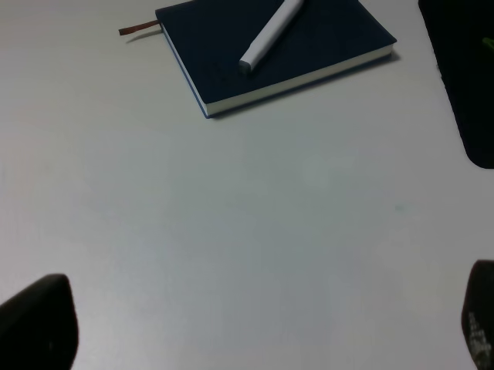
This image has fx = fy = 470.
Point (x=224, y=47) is 17 mm above the table.
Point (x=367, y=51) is 17 mm above the table.
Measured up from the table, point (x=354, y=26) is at 16 mm.
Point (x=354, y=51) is 17 mm above the table.
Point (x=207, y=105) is 19 mm above the table.
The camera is 355 mm above the table.
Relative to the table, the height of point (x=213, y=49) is 17 mm.
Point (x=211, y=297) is 0 mm above the table.
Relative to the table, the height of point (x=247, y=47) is 17 mm.
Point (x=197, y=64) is 18 mm above the table.
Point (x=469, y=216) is 0 mm above the table.
